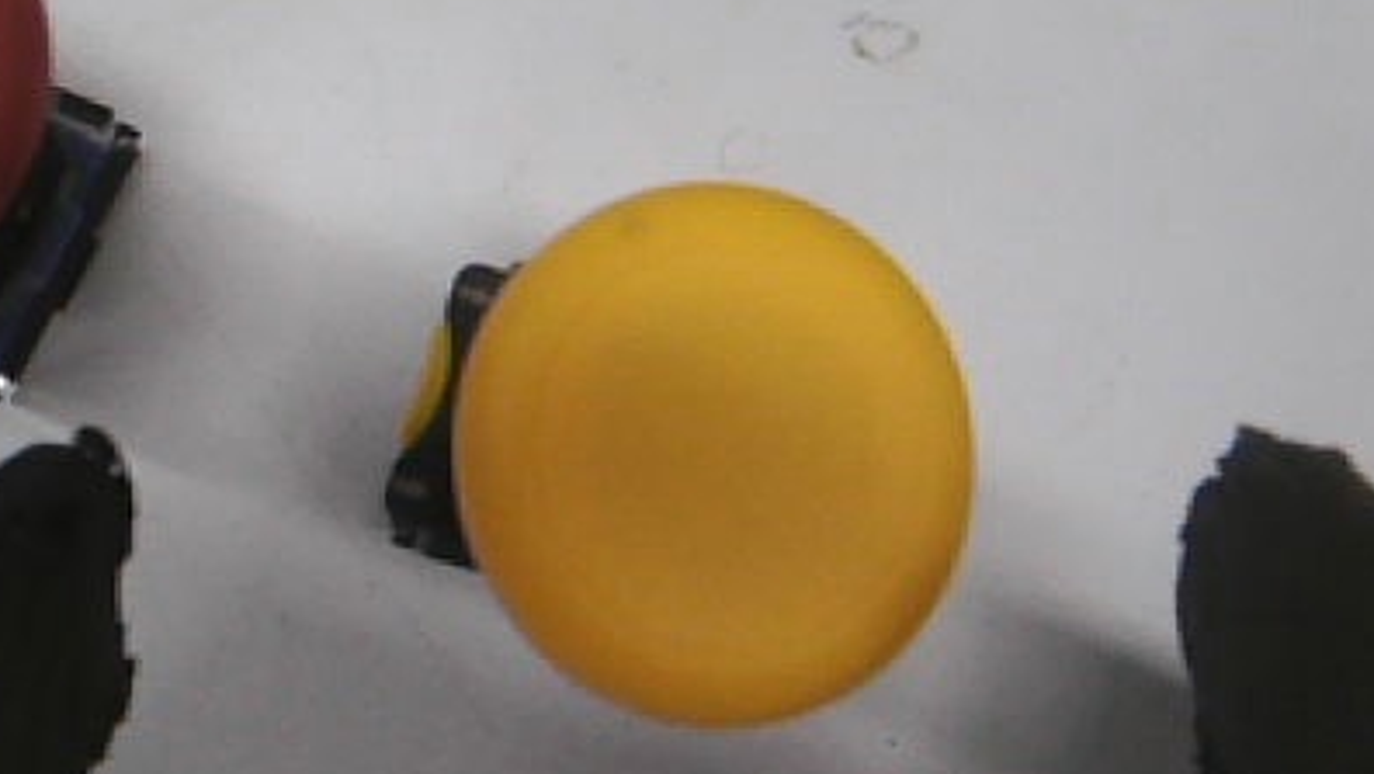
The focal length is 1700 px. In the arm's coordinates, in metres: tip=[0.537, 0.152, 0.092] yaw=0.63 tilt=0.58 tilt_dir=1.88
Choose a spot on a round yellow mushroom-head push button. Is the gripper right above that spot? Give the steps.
Round yellow mushroom-head push button: pixel (713, 456)
Spot straight below the gripper: (653, 653)
Error right in the picture: about 0.004 m
Error up in the picture: about 0.013 m
Picture right, in the arm's axes = (cos(yaw), sin(yaw)) = (cos(0.63), sin(0.63)) = (0.808, 0.589)
Picture up, in the arm's axes = (-sin(yaw), cos(yaw)) = (-0.589, 0.808)
Move = error right * picture right + error up * picture up = 0.004 * (0.808, 0.589) + 0.013 * (-0.589, 0.808) = (-0.004, 0.013) m
Target = tip + move = (0.537, 0.152) + (-0.004, 0.013) = (0.533, 0.165) m
Distance to move = sqrt((-0.004)^2 + 0.013^2) = 0.014 m
Lined up (within 0.02 m)? 0.014 < 0.02, so yes
